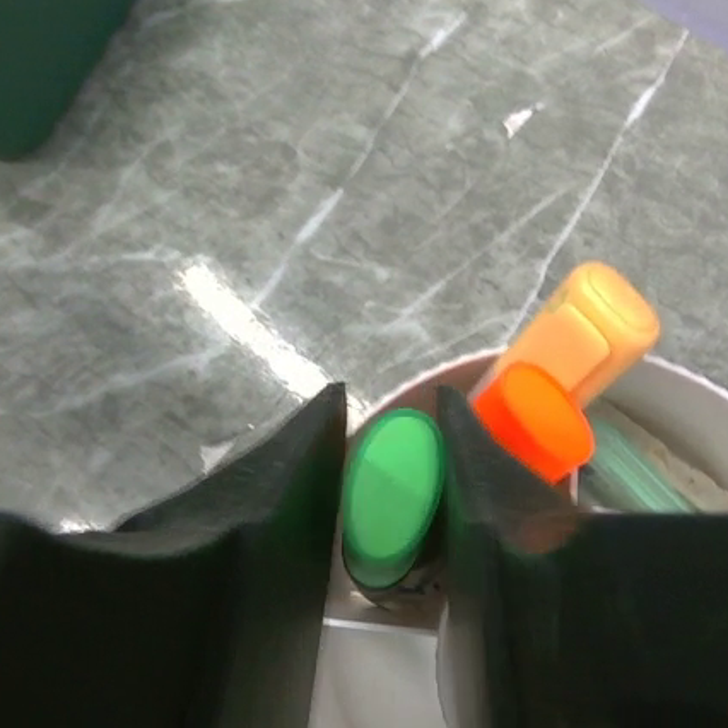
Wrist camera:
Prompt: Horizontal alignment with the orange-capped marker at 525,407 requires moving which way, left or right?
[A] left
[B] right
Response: [B]

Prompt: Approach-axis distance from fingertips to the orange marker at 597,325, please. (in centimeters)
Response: 1.0 centimeters.

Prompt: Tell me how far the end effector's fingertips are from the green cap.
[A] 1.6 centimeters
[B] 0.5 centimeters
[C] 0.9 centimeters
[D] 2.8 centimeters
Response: [D]

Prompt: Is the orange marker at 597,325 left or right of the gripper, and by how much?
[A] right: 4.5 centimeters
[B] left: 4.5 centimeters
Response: [A]

